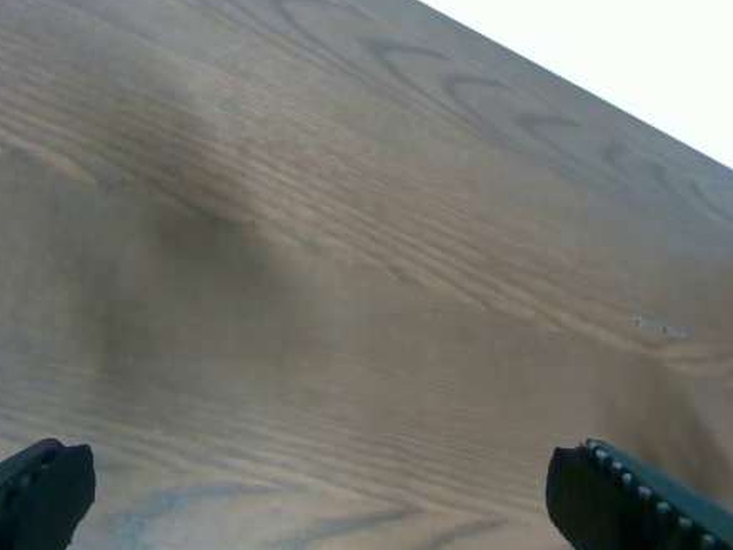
What's the distance to the surface at (x=190, y=315) from the camera position? No need to be exact.
0.37 m.
Of the two, the surface at (x=222, y=184) and the surface at (x=325, y=22), which is closest to the camera?
The surface at (x=222, y=184) is nearer the lens.
farther from camera: the surface at (x=432, y=334) than the surface at (x=185, y=277)? Reply YES or NO.
YES.
The surface at (x=209, y=50) from the surface at (x=185, y=277), distance? No need to be exact.
Around 0.21 m, point to point.
I want to know how far the surface at (x=119, y=20) is from the camera. No need to be exact.
Depth: 0.42 m.
